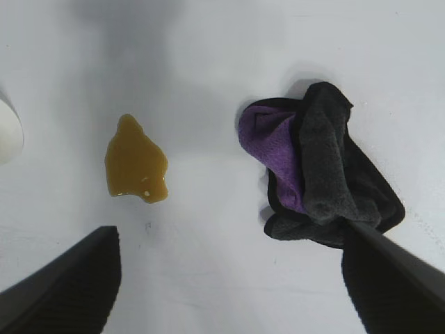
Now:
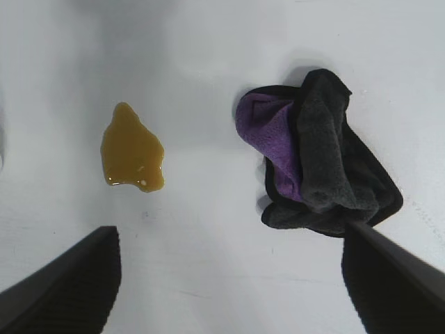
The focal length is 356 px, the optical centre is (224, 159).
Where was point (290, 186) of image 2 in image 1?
[292, 197]
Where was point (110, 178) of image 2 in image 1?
[113, 189]
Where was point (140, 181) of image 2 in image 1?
[143, 192]
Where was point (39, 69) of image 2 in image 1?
[45, 81]
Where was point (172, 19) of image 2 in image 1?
[175, 33]
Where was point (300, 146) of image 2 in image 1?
[302, 158]
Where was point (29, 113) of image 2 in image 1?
[34, 125]
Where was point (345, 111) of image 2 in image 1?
[347, 123]
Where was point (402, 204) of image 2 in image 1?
[404, 216]
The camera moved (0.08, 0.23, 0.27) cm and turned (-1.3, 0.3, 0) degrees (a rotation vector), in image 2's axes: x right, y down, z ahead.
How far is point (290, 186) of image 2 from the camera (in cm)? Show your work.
Same point in image 1: (292, 197)
Lens distortion: small
Corrected for the turn = (292, 197) rotated by (1.3, -0.3, 0) degrees = (290, 189)
Disparity in y = 189 - 186 = 3 px, too small to triangulate
Depth ≈ 25.5 cm
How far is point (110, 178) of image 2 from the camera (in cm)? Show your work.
Same point in image 1: (113, 189)
Lens distortion: small
Corrected for the turn = (113, 189) rotated by (1.3, -0.3, 0) degrees = (111, 181)
Disparity in y = 181 - 178 = 3 px, too small to triangulate
Depth ≈ 31.5 cm
